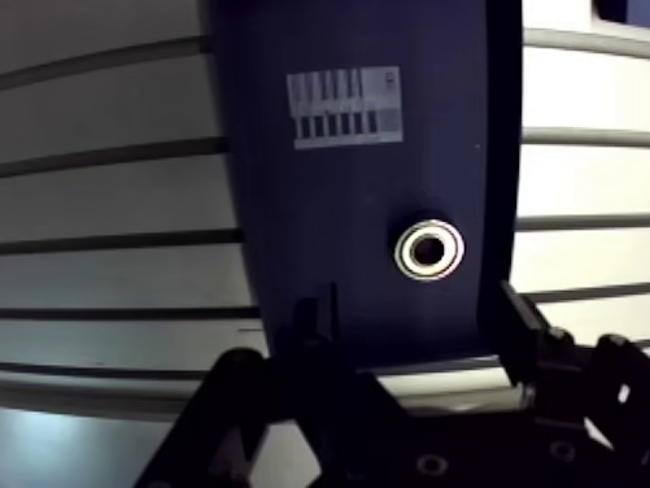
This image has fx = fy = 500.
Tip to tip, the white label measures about 0.051 m.
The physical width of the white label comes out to 0.036 m.
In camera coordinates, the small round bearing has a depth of 0.252 m.
